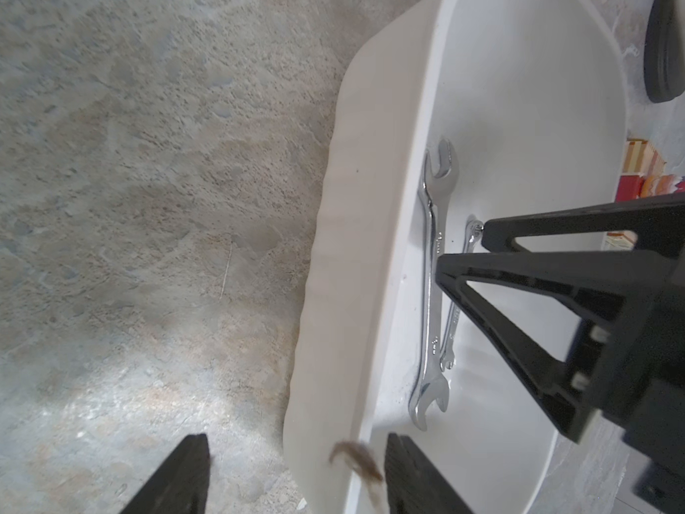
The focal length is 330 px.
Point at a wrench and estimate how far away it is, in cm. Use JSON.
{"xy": [439, 182], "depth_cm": 18.8}
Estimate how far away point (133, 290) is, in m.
0.125
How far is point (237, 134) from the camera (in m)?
0.136
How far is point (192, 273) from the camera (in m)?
0.136
